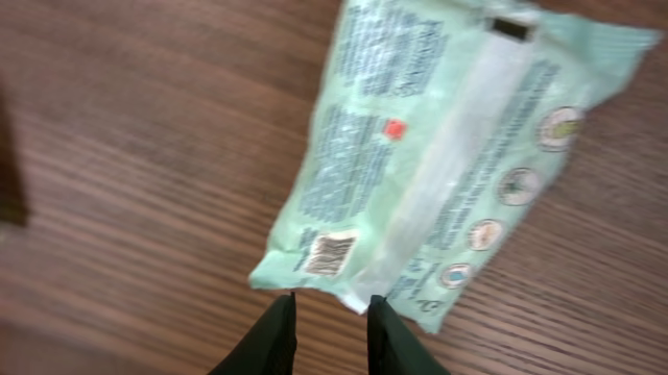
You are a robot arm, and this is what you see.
**Question:** how much further does the gripper need to advance to be level with the barcode seen at (332, 245)
**Answer:** 3.7 cm.

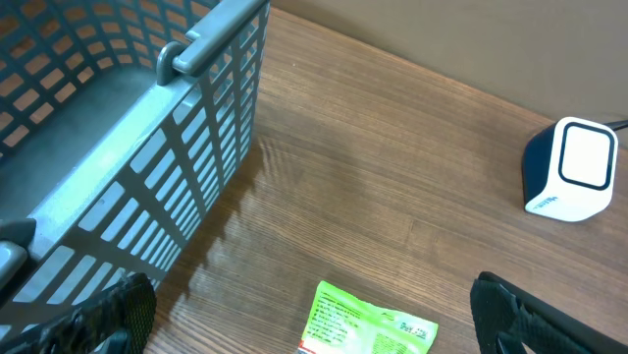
**Question:** how much further does the gripper need to advance to be level with the pale green printed packet seen at (351, 327)
**Answer:** 16.6 cm.

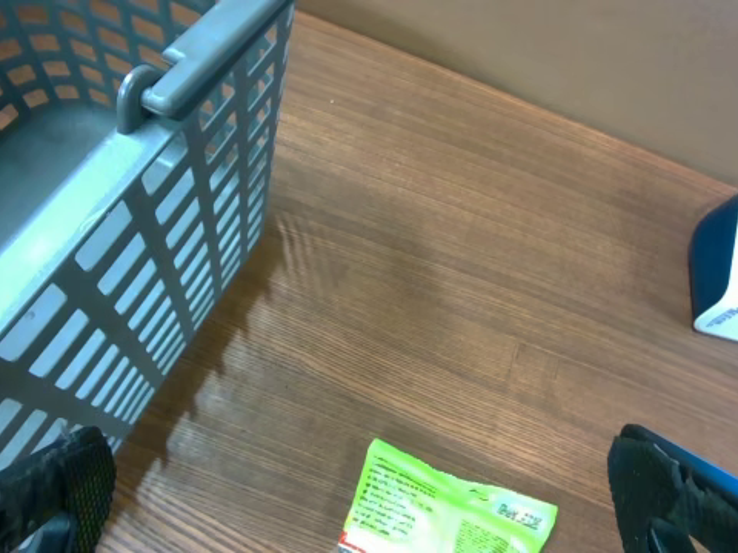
**Question:** how much further does the gripper need to advance to be level with the pale green printed packet seen at (422, 512)
**Answer:** 16.6 cm.

